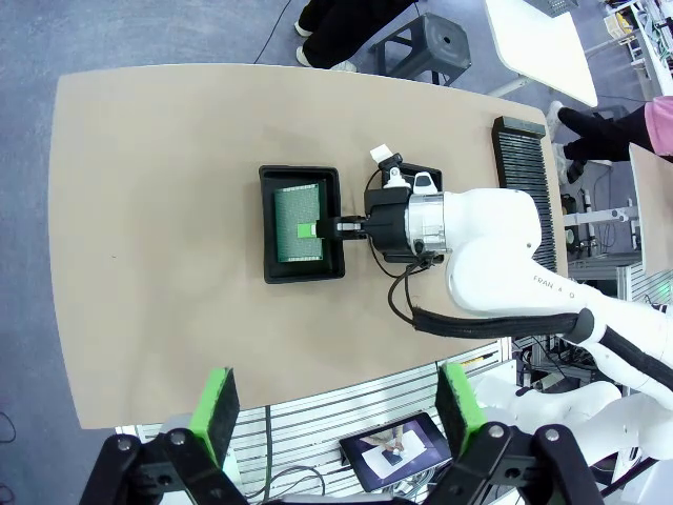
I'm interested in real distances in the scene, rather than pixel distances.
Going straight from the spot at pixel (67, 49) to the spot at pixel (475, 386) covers 196.0 cm.
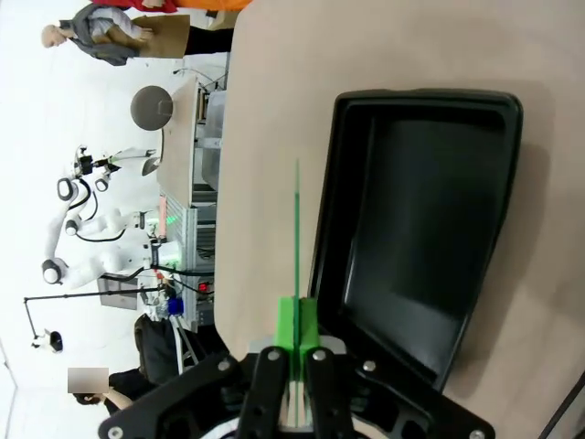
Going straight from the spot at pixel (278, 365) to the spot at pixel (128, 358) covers 313.9 cm.
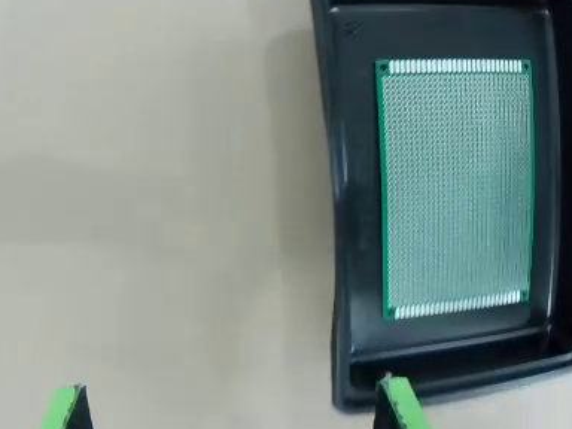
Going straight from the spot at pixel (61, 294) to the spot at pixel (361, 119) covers 16.0 cm.
